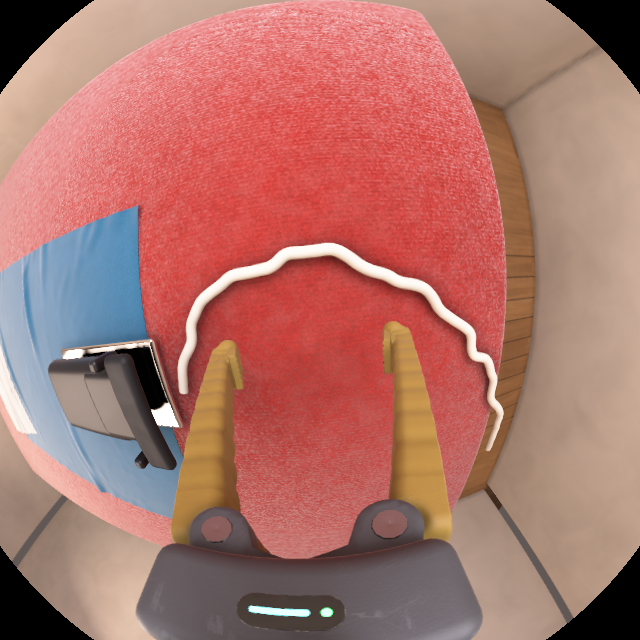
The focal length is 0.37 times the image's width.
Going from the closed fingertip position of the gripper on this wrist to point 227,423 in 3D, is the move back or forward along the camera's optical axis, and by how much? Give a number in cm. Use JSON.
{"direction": "back", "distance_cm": 11.8}

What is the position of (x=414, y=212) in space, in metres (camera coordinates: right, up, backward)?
(0.132, 0.150, -0.288)

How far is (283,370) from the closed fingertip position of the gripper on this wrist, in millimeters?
117

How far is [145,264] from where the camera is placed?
28.9cm

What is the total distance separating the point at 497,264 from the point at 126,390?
56.3cm

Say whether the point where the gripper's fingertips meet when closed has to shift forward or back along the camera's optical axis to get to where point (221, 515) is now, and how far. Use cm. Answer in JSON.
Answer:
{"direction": "back", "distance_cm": 18.6}

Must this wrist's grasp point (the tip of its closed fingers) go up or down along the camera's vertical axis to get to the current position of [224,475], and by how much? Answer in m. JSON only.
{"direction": "down", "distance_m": 0.029}

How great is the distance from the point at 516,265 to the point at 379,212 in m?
1.308

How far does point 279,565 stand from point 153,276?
1.247 ft

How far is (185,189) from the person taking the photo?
10.57 inches

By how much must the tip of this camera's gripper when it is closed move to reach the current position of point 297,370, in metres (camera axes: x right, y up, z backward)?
(-0.023, -0.042, -0.100)

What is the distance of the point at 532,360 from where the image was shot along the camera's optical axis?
1113mm

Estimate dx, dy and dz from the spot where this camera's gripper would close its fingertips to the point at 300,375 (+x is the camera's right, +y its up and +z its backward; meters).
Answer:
(-0.019, -0.050, -0.102)

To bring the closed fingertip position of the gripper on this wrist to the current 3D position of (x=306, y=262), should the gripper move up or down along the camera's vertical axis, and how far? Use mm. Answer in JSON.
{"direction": "up", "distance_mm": 105}

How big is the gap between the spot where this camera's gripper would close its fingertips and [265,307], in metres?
0.112

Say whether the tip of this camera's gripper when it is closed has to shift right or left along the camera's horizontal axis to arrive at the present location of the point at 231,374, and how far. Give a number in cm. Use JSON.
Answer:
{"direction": "left", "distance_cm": 6.7}

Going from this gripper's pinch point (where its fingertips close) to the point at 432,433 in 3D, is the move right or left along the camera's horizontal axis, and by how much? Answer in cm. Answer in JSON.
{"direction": "right", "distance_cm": 5.3}

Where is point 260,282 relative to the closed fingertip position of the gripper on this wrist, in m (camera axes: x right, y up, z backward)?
(-0.070, 0.080, -0.072)

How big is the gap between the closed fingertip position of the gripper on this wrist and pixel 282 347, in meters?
0.102

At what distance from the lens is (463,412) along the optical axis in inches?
14.33
